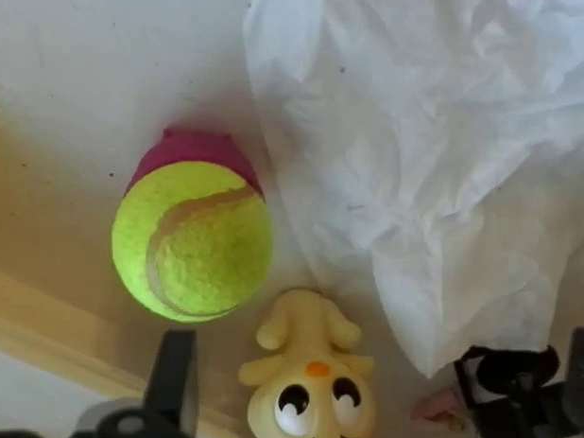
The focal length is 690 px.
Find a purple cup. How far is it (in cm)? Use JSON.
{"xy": [195, 146], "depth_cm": 28.0}
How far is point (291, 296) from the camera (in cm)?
35.6
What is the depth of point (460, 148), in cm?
28.8
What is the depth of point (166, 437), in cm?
11.3
